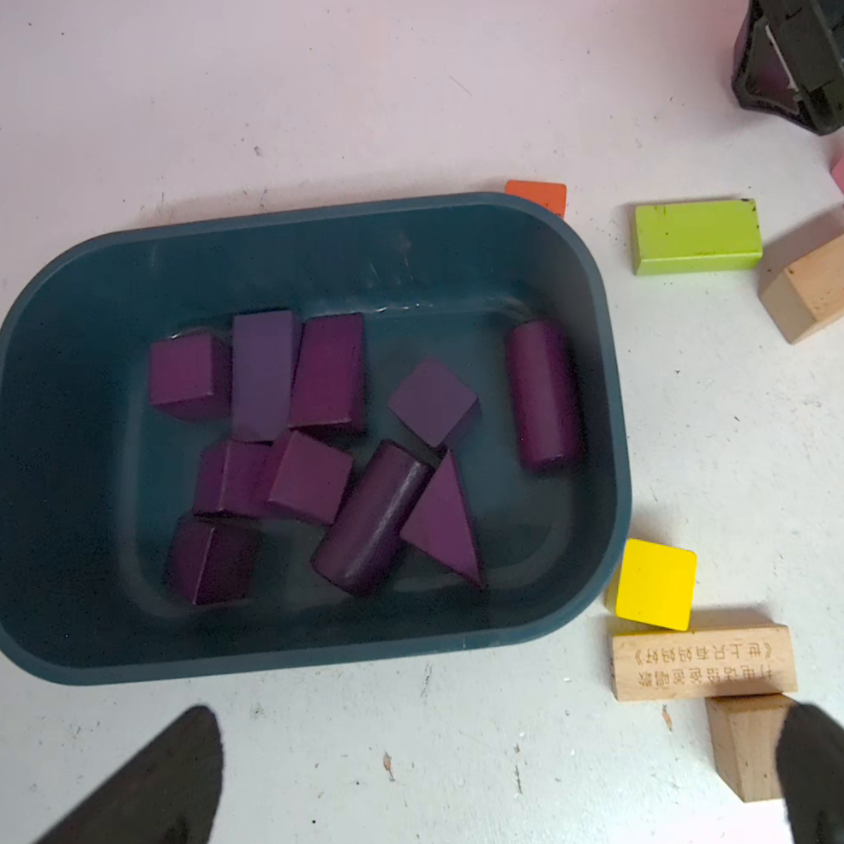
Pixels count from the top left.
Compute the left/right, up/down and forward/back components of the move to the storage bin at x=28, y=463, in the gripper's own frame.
189 mm to the left, then 33 mm down, then 136 mm forward.

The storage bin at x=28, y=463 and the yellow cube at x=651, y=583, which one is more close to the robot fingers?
The yellow cube.

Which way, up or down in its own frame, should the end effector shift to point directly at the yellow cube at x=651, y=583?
Down.

